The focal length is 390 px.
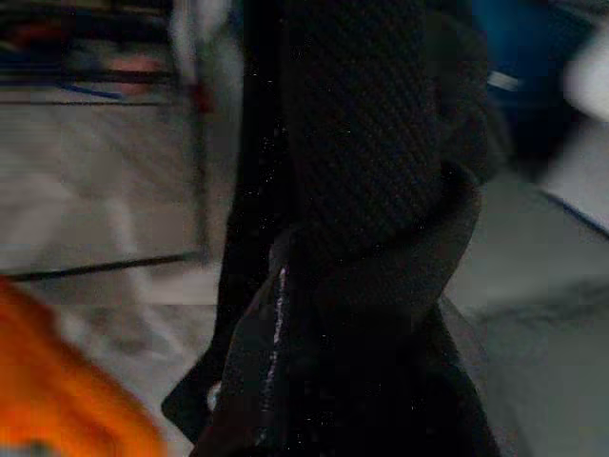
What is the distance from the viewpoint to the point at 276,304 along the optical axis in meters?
0.06

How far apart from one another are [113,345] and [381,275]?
819 mm

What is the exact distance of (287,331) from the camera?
57mm

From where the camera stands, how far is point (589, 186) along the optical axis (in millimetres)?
383

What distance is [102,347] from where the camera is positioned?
0.74 metres

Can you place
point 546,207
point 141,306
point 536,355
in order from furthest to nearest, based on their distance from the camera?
point 141,306
point 546,207
point 536,355

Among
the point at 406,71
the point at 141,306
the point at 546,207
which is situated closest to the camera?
the point at 406,71

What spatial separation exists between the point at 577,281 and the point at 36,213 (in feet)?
3.29

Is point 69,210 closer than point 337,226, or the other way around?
point 337,226

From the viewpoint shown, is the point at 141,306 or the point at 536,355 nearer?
the point at 536,355

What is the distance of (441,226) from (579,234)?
0.37m

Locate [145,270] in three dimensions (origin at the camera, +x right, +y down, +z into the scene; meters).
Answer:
(-0.354, 0.100, 0.847)

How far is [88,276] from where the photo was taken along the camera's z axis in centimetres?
80.8

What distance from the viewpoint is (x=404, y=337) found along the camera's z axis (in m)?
0.06

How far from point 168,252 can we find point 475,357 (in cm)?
88.0

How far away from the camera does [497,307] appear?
0.29m

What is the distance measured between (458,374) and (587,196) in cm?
42.5

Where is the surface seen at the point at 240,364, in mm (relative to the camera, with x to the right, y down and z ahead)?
(-10, 22, 60)

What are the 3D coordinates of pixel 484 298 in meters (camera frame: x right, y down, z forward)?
(0.135, 0.055, 0.290)

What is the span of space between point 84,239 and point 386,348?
944mm

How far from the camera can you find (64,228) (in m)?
0.86

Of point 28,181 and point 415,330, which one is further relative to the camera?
point 28,181

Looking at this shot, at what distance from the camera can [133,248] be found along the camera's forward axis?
0.86 meters
